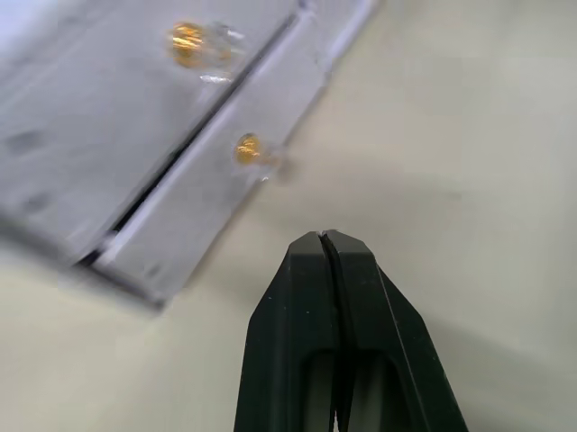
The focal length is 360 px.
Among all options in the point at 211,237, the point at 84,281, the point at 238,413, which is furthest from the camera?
the point at 211,237

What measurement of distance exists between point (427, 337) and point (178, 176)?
9.0 cm

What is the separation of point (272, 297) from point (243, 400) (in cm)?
1.9

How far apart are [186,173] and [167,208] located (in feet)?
0.044

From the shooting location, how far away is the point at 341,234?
0.287 feet

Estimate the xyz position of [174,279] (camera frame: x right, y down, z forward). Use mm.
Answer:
(-45, 26, 141)

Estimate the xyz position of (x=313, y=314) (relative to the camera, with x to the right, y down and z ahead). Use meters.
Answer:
(0.004, 0.018, 0.061)

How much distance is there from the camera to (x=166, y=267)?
133mm

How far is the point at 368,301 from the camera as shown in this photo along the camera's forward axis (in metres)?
0.064

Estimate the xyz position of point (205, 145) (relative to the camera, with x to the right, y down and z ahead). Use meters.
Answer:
(-0.028, -0.023, 0.123)

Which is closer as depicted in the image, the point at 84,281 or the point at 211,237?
the point at 84,281

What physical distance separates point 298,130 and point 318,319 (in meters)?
0.153

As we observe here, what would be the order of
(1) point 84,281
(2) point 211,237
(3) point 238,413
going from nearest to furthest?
(3) point 238,413, (1) point 84,281, (2) point 211,237

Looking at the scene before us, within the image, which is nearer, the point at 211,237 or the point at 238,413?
the point at 238,413

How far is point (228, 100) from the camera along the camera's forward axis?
125mm

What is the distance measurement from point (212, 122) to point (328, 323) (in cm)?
8.6

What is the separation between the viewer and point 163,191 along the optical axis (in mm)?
116

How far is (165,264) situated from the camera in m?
0.132

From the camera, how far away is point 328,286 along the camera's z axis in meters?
0.067

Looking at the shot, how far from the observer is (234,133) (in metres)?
0.134

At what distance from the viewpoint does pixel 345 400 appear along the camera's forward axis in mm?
62

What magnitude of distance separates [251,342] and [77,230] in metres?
0.065
